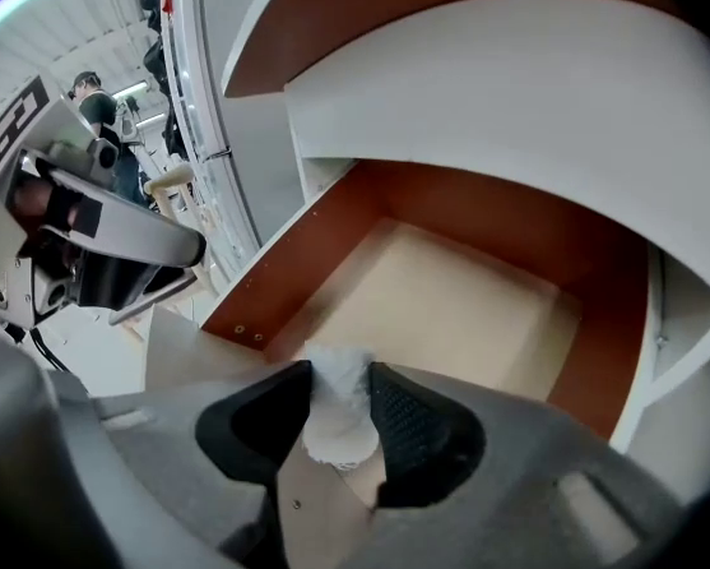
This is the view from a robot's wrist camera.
Estimate depth: the open wooden drawer at (448, 291).
19.9 centimeters
The surface at (402, 184) — depth?
20.9 centimeters
whether the surface at (193, 304) is farther from the viewer than the surface at (332, 204)
yes
Tell which is farther away: the surface at (319, 397) or the surface at (265, 257).
the surface at (265, 257)
How far is the surface at (459, 266) from where the picture was taken?
20.6 centimeters
Find the depth of the surface at (253, 327).
22.2 centimeters
dist the open wooden drawer at (448, 291) to the surface at (193, 304)?
119.5 centimeters
